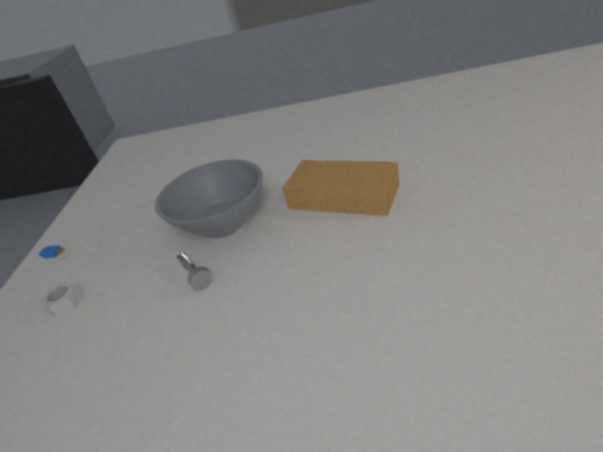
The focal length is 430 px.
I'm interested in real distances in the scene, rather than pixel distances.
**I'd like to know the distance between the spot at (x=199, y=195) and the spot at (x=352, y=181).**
roughly 6.1 inches

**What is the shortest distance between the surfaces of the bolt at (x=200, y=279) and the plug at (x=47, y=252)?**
roughly 5.6 inches

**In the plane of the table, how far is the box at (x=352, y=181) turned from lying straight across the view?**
roughly 22 degrees

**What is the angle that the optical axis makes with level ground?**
roughly 37 degrees

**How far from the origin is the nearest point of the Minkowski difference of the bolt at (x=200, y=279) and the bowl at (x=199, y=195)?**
roughly 0.7 inches

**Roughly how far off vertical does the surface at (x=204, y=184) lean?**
roughly 33 degrees

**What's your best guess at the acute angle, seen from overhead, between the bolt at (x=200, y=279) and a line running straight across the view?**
roughly 54 degrees

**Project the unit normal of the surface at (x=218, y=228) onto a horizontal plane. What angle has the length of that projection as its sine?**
roughly 55 degrees

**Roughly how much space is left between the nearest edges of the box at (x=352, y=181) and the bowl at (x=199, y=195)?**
roughly 0.7 inches

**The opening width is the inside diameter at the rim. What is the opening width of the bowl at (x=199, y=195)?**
roughly 3.7 inches

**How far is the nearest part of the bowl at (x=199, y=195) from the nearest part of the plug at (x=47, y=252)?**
roughly 4.7 inches

